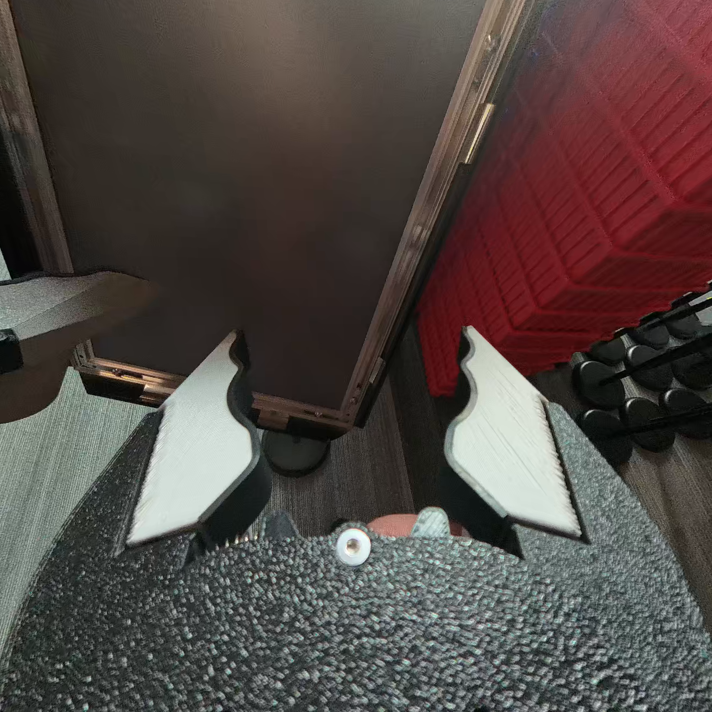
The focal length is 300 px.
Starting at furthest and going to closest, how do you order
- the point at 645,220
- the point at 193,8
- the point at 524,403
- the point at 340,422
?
the point at 645,220 > the point at 340,422 > the point at 193,8 > the point at 524,403

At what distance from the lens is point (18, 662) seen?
0.04 metres

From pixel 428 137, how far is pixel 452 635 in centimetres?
20.4

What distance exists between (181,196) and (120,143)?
0.121 ft

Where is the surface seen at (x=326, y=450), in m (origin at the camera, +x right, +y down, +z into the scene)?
(-0.107, 0.339, 1.070)

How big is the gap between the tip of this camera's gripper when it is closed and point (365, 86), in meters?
0.12

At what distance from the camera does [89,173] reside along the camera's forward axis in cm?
17.5

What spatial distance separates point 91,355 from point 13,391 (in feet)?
0.55

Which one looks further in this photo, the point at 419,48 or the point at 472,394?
the point at 419,48

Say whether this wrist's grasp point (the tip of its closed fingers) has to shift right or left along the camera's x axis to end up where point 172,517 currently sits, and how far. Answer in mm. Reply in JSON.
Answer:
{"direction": "left", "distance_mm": 36}

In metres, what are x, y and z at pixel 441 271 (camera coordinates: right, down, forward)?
(0.327, -0.324, 1.147)

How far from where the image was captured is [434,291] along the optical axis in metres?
1.20

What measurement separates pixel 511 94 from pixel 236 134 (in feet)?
2.87

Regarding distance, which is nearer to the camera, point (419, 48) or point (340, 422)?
point (419, 48)

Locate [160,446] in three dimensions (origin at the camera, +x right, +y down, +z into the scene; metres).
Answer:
(-0.048, 0.022, 0.074)

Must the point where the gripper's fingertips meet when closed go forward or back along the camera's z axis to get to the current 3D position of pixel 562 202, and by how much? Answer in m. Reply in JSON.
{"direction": "forward", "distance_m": 0.458}

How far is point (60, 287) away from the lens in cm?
10.5

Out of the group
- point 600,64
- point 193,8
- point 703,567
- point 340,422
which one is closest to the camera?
point 193,8

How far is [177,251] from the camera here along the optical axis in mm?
199

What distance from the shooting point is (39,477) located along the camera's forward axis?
0.93 metres

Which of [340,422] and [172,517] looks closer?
[172,517]

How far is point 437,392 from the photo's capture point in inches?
46.95

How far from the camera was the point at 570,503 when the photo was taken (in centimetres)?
6.3

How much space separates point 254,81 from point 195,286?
0.12 m

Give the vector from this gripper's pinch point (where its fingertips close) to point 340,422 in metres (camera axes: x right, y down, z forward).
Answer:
(-0.014, 0.077, 0.131)

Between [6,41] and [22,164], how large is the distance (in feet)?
0.18

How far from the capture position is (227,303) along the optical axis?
0.22 metres
